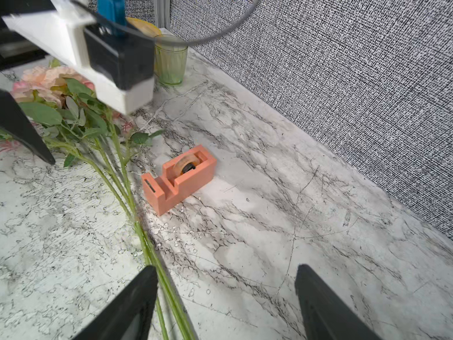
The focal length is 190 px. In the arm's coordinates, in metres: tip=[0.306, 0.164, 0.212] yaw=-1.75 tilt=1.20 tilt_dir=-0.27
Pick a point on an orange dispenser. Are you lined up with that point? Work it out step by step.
Orange dispenser: pixel (188, 171)
Spot straight below the gripper: (193, 322)
Gap right in the picture ≈ -0.037 m
Gap up in the picture ≈ 0.178 m
Picture right, in the arm's axes = (cos(yaw), sin(yaw)) = (cos(-1.75), sin(-1.75)) = (-0.178, -0.984)
Picture up, in the arm's axes = (-sin(yaw), cos(yaw)) = (0.984, -0.178)
Move = gap right * picture right + gap up * picture up = -0.037 * (-0.178, -0.984) + 0.178 * (0.984, -0.178) = (0.182, 0.005) m
Target = tip + move = (0.306, 0.164) + (0.182, 0.005) = (0.488, 0.169) m
Length of the move = sqrt(0.182^2 + 0.005^2) = 0.182 m
Lined up (within 0.02 m)? 0.182 >= 0.02, so no
